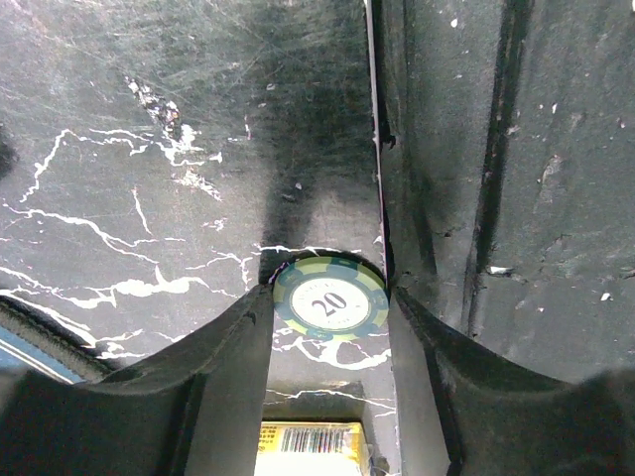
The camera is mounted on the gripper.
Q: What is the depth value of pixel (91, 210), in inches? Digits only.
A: 5.3
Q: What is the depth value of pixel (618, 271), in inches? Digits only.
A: 5.0
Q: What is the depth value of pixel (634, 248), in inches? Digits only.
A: 4.7
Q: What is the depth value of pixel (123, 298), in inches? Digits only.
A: 6.4
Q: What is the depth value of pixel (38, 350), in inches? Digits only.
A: 7.2
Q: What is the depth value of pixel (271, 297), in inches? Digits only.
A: 5.6
